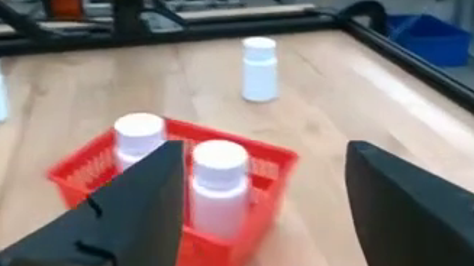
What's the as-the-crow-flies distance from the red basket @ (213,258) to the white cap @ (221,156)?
6.7 centimeters.

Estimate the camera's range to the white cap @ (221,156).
31.6 centimeters.

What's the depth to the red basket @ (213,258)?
27.7 centimeters.

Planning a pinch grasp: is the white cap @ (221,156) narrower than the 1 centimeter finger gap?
Nope.

